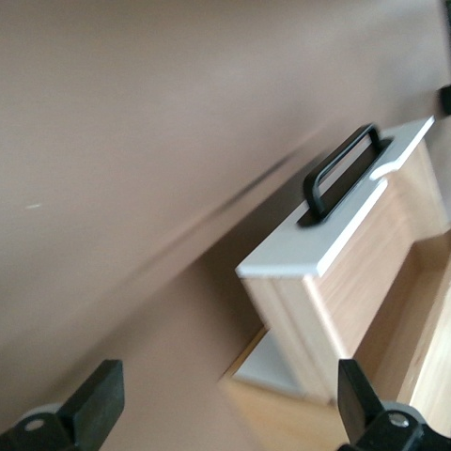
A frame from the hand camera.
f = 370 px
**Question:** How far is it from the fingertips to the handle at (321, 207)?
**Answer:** Around 7 in, I'd say.

